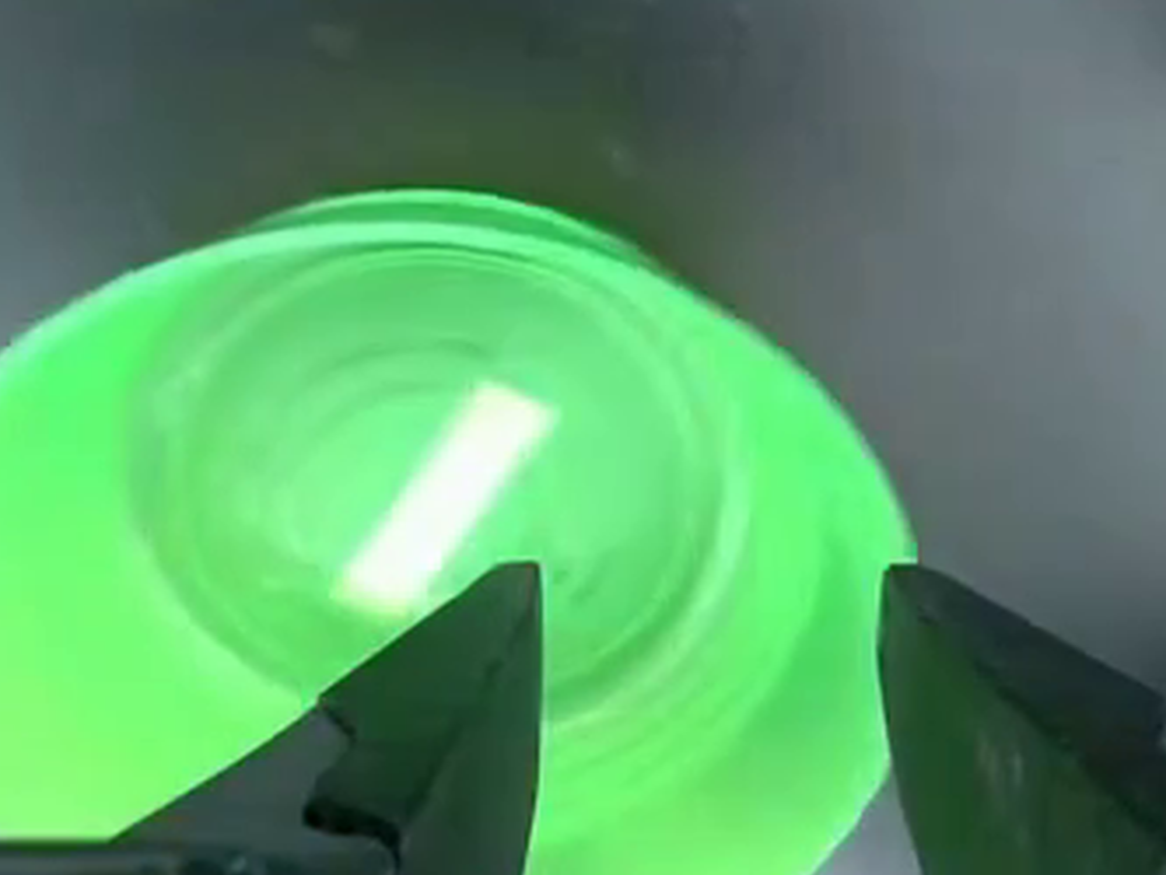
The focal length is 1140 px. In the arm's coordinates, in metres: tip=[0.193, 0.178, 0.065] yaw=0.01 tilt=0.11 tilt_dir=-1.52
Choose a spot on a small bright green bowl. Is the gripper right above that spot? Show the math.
Small bright green bowl: at (379, 600)
Where the gripper would land: (654, 352)
Error right in the picture ≈ -0.041 m
Error up in the picture ≈ -0.039 m
Picture right, in the arm's axes = (cos(yaw), sin(yaw)) = (cos(0.01), sin(0.01)) = (1.000, 0.010)
Picture up, in the arm's axes = (-sin(yaw), cos(yaw)) = (-0.010, 1.000)
Move = error right × picture right + error up × picture up = -0.041 × (1.000, 0.010) + (-0.039) × (-0.010, 1.000) = (-0.041, -0.039) m
New position = tip + move = (0.193, 0.178) + (-0.041, -0.039) = (0.152, 0.139) m
Distance to move = √((-0.041)² + (-0.039)²) = 0.057 m
Lined up (within 0.02 m)? 0.057 ≥ 0.02, so no
